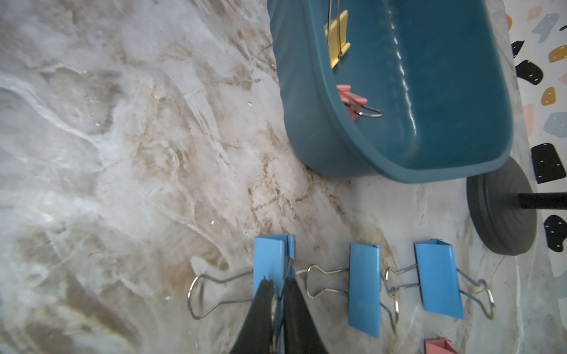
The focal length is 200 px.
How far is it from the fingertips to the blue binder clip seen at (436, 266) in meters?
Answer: Approx. 0.145 m.
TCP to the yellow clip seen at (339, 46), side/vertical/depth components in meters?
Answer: 0.047 m to the right, 0.103 m up and 0.125 m forward.
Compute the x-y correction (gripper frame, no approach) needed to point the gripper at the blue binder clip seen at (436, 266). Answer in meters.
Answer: 0.127 m to the right and 0.046 m down.
